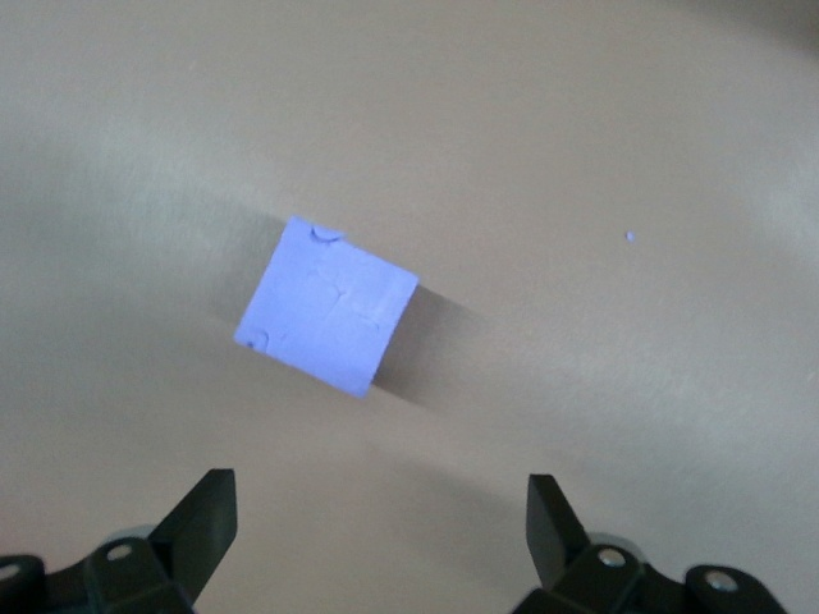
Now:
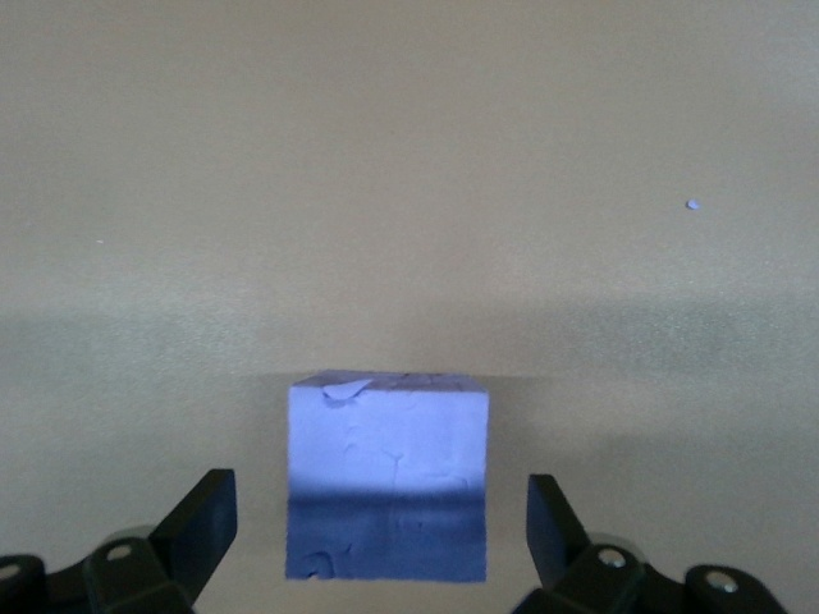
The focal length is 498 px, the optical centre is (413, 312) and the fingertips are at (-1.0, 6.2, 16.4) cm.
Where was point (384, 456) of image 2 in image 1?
[333, 288]
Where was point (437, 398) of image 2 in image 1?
[384, 266]
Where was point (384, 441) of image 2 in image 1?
[337, 278]
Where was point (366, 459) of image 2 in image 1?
[320, 285]
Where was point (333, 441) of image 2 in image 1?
[304, 263]
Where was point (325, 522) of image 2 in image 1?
[275, 314]
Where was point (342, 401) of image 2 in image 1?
[322, 239]
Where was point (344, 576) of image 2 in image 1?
[273, 353]
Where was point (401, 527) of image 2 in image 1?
[324, 338]
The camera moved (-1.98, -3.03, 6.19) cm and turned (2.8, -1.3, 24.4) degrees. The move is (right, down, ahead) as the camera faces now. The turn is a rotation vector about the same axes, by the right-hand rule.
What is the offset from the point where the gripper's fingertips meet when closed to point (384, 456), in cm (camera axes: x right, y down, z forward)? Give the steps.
In image 1: (333, 288)
Lens distortion: small
With the camera's turn undone = (333, 288) rotated by (-2.8, 1.3, -24.4) degrees = (347, 344)
Parallax in y = 344 - 456 = -112 px
Pixels from centre = 344 - 312 = 32 px
Depth = (focal length * move down - pixels from centre * move ahead) / parallax = (498 * (-3.03) - 32 * 6.19) / (-112) = (-1508.94 - 198.08) / (-112) = -1707.02 / (-112) = 15.2 cm
Right of the camera = (x - centre x) * depth / focal length = (384 - 413) * 15.2 / 498 = -0.9 cm
Down from the camera = (y - centre y) * depth / focal length = (456 - 312) * 15.2 / 498 = 4.4 cm
From the fingertips = (right, down, depth) - fingertips = (-0.9, 4.4, 15.2) - (-1.0, 6.2, 16.4) = (0.1, -1.8, -1.2) cm
Between the fingers? no
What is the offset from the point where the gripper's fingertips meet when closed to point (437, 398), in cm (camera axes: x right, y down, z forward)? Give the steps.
In image 1: (384, 266)
Lens distortion: small
With the camera's turn undone = (384, 266) rotated by (-2.8, 1.3, -24.4) degrees = (384, 303)
Parallax in y = 303 - 398 = -95 px
Pixels from centre = 303 - 312 = -9 px
Depth = (focal length * move down - pixels from centre * move ahead) / parallax = (498 * (-3.03) - (-9) * 6.19) / (-95) = (-1508.94 - (-55.71)) / (-95) = -1453.23 / (-95) = 15.3 cm
Right of the camera = (x - centre x) * depth / focal length = (437 - 413) * 15.3 / 498 = 0.7 cm
Down from the camera = (y - centre y) * depth / focal length = (398 - 312) * 15.3 / 498 = 2.6 cm
From the fingertips = (right, down, depth) - fingertips = (0.7, 2.6, 15.3) - (-1.0, 6.2, 16.4) = (1.7, -3.6, -1.1) cm
Between the fingers? no
